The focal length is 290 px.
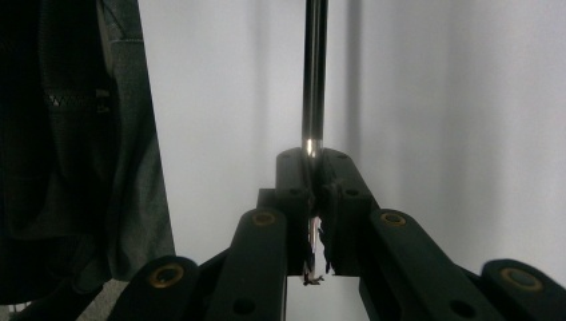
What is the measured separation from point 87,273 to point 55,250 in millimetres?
40

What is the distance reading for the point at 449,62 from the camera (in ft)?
0.524

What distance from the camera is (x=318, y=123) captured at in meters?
0.090

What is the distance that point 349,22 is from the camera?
0.162 metres

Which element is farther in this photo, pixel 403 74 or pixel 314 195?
pixel 403 74

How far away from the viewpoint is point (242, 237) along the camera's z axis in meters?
0.065

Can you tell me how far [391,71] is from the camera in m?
0.163

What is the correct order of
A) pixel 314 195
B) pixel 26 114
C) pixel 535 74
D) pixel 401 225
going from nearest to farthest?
pixel 401 225 < pixel 314 195 < pixel 535 74 < pixel 26 114

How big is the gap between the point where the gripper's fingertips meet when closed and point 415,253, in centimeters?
5.8

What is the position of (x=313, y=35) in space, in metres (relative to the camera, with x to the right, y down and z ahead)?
(0.009, -0.036, 0.084)

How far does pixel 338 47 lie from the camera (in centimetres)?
16.4

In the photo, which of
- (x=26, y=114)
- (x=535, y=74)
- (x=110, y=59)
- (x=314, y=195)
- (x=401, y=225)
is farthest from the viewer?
(x=110, y=59)

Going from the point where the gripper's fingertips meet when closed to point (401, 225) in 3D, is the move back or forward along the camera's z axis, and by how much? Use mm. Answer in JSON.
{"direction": "back", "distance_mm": 43}

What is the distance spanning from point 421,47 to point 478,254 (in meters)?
0.127

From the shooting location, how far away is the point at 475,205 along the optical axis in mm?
169

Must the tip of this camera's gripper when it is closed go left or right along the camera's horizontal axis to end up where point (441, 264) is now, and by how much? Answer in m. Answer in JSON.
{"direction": "right", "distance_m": 0.022}

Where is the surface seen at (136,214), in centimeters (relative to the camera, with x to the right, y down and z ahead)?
(-12.5, 4.7, 24.8)

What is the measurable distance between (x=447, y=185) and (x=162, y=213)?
0.214 m

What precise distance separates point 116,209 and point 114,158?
4.8 centimetres

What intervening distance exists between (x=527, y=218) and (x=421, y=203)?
0.061 metres

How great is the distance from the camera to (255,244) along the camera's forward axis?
6.2cm

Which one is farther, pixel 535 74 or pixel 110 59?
pixel 110 59

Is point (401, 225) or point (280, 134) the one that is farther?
point (280, 134)

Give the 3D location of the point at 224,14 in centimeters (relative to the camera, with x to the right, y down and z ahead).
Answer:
(-3.3, -8.5, 16.7)

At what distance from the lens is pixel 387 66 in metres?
0.163

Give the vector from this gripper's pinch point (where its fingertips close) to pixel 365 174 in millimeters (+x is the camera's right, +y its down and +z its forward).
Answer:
(40, 2, 61)

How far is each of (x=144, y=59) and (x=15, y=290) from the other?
217 mm
